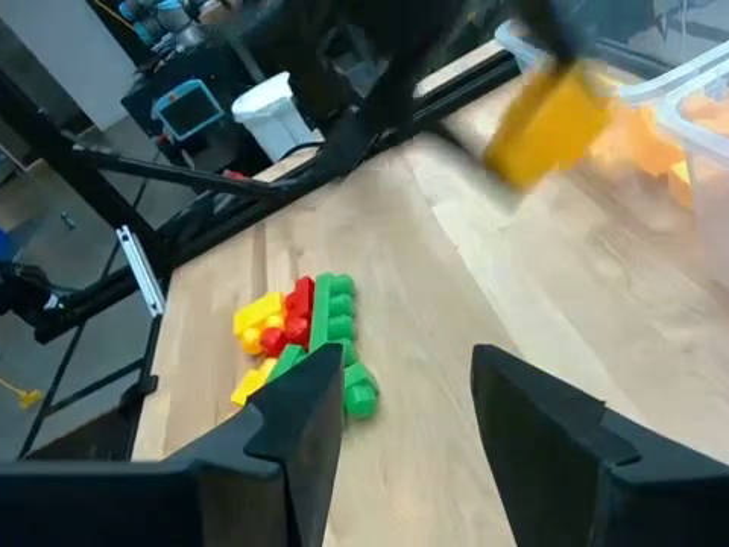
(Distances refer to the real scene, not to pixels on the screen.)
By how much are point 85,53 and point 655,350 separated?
5790mm

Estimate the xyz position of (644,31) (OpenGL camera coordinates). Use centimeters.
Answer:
(31.8, 27.5, -55.1)

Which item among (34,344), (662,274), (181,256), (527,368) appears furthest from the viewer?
(34,344)

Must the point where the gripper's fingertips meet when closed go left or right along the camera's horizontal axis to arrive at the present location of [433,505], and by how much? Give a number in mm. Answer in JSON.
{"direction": "right", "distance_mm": 39}

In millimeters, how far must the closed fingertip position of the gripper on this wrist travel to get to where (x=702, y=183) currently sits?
302

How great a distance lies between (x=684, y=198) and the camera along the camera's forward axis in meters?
0.431

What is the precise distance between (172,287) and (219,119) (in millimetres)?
2134

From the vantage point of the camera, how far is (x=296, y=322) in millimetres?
514

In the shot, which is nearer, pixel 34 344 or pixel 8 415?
pixel 8 415

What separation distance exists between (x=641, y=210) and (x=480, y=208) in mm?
171

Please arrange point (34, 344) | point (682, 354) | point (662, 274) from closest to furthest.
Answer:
point (682, 354) < point (662, 274) < point (34, 344)

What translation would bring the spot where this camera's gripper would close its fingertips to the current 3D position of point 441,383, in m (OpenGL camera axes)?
(0.055, -0.076, -0.313)

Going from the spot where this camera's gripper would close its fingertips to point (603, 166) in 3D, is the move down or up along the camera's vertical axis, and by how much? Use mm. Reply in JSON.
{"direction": "up", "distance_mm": 127}

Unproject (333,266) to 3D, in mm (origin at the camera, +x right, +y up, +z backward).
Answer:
(-40, 9, -627)

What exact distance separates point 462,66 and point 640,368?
0.659 metres

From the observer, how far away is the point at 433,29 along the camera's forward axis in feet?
0.669

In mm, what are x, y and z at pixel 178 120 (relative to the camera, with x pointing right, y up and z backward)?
(-1015, 832, -2669)

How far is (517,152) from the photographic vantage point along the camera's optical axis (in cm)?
24.9

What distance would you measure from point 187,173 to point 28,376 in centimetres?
288.9

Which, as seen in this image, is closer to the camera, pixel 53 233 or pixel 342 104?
pixel 342 104

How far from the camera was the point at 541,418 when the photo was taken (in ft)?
0.242

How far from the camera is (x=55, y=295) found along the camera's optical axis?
2.861ft

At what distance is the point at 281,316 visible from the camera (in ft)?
1.766

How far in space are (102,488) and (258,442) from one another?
0.029 metres

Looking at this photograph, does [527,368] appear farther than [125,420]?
No

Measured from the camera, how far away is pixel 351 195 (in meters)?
0.742

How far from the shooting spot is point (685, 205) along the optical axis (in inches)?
17.03
